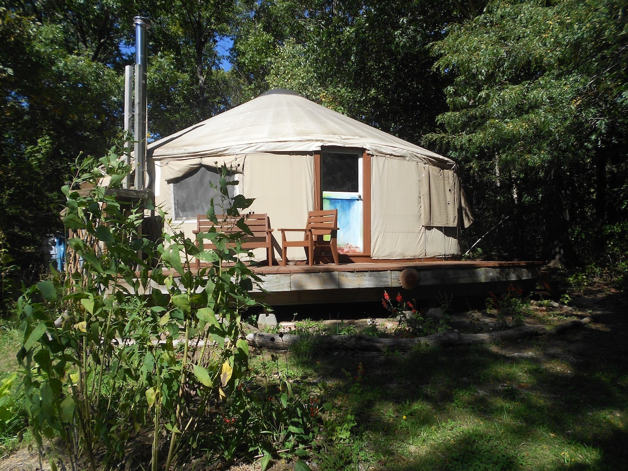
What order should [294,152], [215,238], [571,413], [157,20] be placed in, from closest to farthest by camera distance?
1. [215,238]
2. [571,413]
3. [294,152]
4. [157,20]

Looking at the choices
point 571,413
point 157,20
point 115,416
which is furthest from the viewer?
point 157,20

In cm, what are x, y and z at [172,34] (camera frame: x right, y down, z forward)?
(-531, -755, 1638)

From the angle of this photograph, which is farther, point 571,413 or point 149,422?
point 571,413

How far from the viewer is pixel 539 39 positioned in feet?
17.8

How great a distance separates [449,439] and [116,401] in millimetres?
1708

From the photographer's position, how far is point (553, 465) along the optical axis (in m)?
1.98

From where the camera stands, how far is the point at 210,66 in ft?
62.2

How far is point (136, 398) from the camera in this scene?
1631 mm

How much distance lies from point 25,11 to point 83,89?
8.51 feet

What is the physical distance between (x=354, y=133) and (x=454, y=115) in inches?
84.5

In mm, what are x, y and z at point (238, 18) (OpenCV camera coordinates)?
(-3563, -10220, 20500)

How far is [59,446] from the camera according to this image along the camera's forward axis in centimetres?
205

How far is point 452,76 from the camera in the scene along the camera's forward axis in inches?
395

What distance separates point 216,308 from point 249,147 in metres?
4.22

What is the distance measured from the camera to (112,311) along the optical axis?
4.91ft

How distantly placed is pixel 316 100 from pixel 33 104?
7.78 meters

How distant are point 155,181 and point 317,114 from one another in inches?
102

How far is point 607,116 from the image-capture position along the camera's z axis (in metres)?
4.32

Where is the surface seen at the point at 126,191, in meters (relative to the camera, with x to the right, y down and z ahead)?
(-1.82, -0.43, 4.21)

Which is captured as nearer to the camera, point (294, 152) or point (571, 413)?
point (571, 413)

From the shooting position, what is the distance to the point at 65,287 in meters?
1.51

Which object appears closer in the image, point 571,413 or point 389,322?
point 571,413
